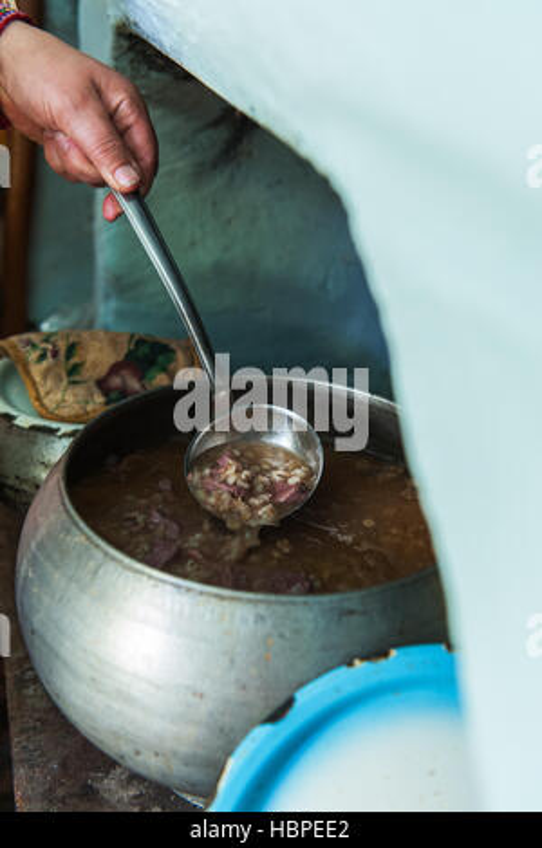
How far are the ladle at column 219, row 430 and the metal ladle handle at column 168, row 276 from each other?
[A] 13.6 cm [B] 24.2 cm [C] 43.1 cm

A

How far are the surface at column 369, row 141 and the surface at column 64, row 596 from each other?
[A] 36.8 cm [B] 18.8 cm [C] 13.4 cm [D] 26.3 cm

A

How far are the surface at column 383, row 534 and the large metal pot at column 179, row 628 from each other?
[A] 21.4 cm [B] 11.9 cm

A

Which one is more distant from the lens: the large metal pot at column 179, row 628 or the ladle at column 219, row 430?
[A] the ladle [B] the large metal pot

A

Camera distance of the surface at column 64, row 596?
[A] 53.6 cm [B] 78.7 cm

B

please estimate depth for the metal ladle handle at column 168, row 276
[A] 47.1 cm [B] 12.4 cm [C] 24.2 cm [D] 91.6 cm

D

